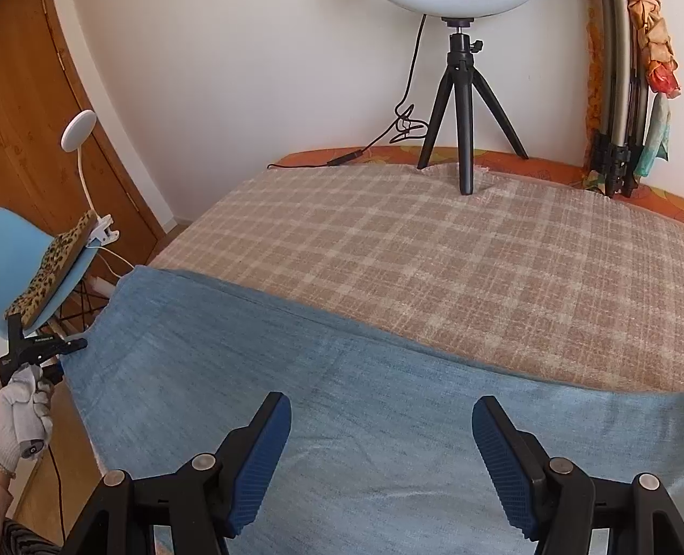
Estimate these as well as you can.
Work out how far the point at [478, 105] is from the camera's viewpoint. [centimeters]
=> 39.8 centimeters
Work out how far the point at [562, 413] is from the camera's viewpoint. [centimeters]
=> 15.4 centimeters
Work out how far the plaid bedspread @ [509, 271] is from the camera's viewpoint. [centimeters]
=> 26.2 centimeters
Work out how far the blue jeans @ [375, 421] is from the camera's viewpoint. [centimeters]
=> 20.0 centimeters
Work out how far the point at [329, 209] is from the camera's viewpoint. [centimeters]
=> 43.5 centimeters
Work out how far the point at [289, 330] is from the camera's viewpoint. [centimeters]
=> 28.4 centimeters
